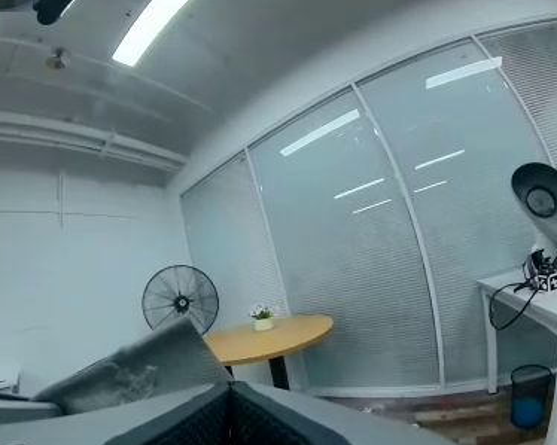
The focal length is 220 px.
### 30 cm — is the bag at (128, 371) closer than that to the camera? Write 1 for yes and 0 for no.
1

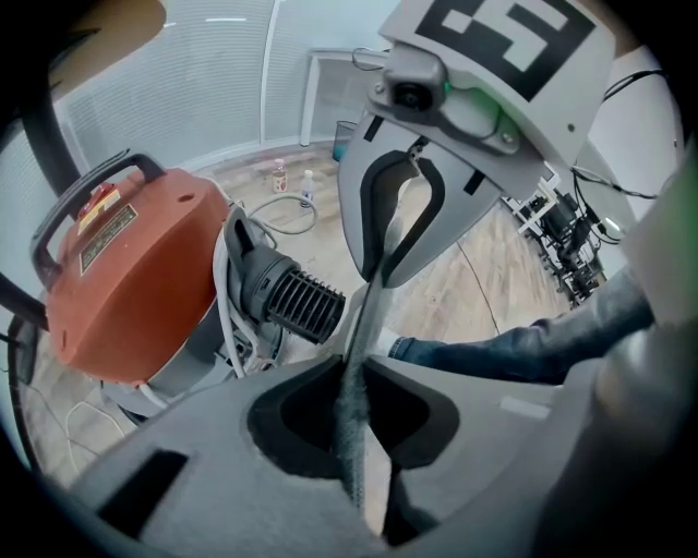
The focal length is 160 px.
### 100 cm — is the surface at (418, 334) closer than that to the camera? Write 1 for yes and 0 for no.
1

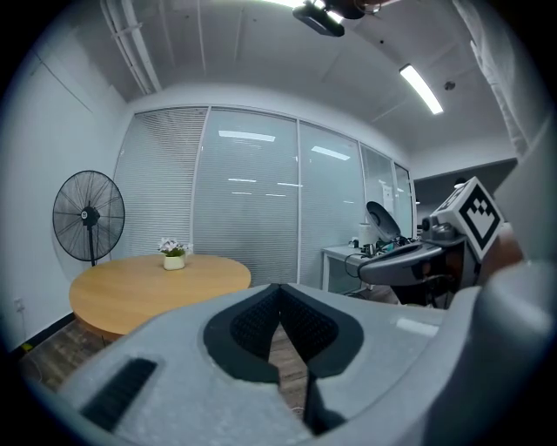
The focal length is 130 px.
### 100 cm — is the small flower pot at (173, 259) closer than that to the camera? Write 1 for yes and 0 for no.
1

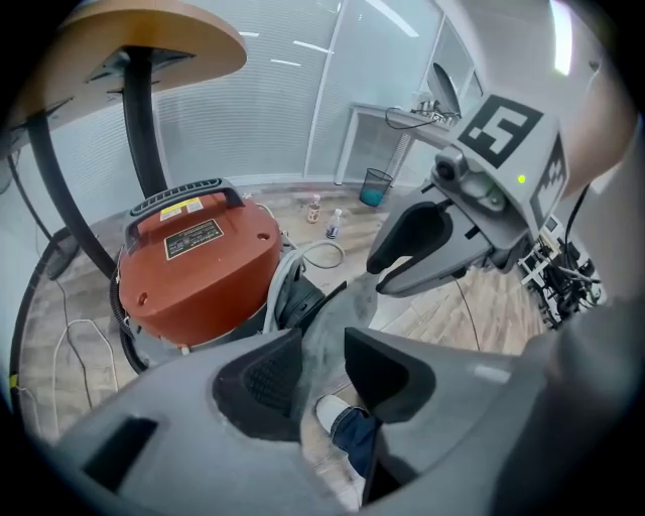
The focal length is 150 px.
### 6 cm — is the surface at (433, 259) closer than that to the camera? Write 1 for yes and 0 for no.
0

